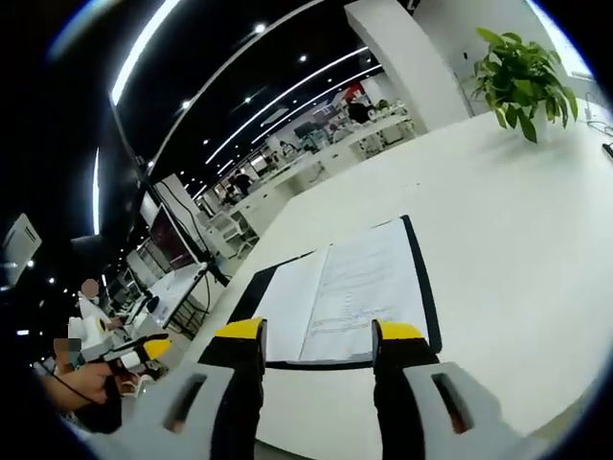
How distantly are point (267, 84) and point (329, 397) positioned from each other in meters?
5.088

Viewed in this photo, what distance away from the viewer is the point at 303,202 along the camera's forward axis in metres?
1.030

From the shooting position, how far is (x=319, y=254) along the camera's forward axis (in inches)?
19.49

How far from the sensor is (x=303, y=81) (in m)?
4.089

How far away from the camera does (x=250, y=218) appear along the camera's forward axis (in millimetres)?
2942

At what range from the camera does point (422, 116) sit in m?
2.038

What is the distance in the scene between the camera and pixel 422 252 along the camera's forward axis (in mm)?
312

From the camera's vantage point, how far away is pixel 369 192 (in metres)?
0.660

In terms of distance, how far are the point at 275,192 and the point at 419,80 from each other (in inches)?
99.72

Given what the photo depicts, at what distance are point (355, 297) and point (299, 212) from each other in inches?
26.42

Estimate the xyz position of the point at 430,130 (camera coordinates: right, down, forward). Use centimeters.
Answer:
(153.2, -137.0, 210.2)

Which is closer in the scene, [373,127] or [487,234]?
[487,234]

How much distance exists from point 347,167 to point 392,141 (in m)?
2.696

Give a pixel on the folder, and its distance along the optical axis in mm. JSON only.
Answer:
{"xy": [354, 277], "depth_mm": 353}

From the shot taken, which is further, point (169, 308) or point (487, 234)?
point (169, 308)

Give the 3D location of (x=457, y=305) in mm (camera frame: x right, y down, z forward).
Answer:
(183, 91, 200)

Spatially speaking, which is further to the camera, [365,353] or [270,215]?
[270,215]

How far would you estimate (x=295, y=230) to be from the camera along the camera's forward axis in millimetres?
760
